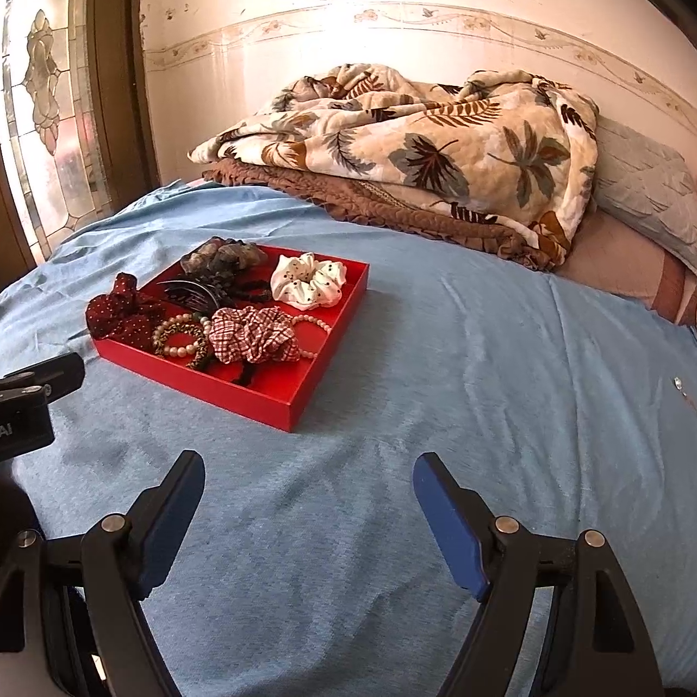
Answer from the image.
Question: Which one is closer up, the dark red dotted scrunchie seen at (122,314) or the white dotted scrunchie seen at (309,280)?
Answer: dark red dotted scrunchie

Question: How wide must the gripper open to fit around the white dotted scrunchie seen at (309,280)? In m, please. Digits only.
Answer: 0.080

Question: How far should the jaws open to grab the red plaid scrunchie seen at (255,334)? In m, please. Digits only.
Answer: 0.077

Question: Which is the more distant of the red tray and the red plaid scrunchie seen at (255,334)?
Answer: red plaid scrunchie

